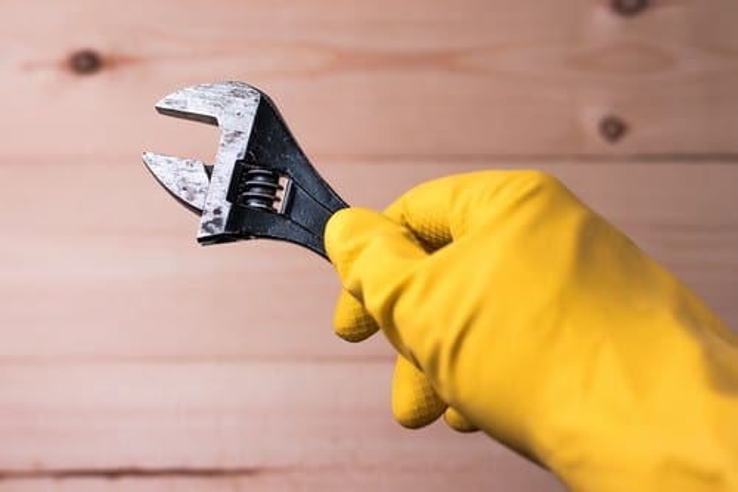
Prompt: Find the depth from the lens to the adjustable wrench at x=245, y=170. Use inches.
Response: 18.4

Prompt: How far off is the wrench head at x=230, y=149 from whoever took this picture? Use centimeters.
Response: 46.5

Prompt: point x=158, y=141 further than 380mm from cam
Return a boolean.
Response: True

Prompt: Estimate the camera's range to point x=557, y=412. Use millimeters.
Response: 392

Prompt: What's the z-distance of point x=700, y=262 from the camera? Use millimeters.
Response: 607

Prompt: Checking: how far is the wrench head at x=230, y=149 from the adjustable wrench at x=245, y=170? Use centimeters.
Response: 0.9

